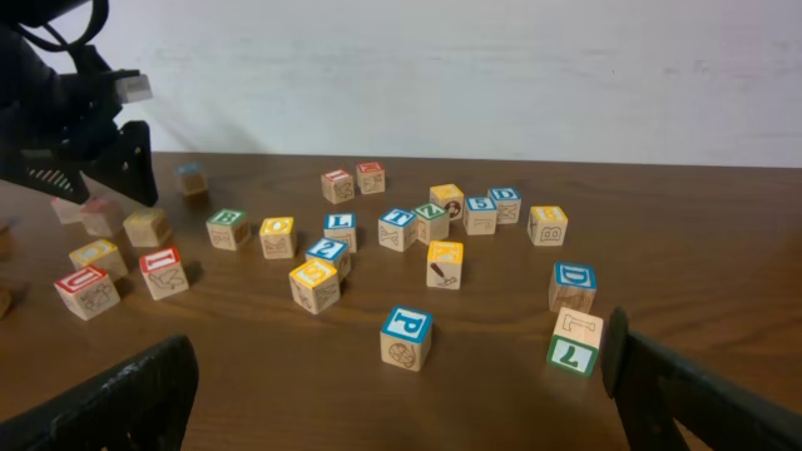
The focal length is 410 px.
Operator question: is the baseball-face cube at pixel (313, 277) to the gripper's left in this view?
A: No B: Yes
B: Yes
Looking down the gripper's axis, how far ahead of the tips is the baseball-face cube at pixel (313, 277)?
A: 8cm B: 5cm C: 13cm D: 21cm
D: 21cm
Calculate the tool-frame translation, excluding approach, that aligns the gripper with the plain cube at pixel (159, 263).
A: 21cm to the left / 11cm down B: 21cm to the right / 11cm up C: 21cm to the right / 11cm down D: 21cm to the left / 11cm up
A: 21cm to the left / 11cm down
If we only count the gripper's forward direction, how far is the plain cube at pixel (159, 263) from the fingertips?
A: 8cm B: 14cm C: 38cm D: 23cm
D: 23cm
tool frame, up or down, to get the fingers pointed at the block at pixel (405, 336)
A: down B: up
A: down
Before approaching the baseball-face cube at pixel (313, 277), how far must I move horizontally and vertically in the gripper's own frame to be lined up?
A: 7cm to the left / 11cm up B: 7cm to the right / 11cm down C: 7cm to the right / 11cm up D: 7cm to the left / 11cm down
D: 7cm to the left / 11cm down
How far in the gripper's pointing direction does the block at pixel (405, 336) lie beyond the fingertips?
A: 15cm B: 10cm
A: 15cm
